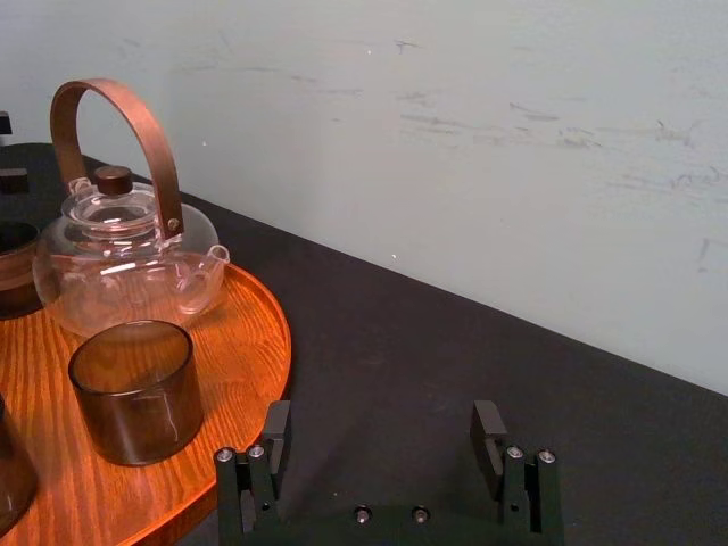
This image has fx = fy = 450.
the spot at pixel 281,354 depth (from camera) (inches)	13.9
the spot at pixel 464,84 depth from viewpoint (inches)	14.5
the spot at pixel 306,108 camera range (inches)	18.4
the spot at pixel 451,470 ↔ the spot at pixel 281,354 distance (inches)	6.0
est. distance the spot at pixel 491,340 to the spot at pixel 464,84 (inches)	8.6
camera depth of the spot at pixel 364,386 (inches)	13.2
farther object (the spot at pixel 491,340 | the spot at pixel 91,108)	spot at pixel 91,108
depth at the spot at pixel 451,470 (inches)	11.0
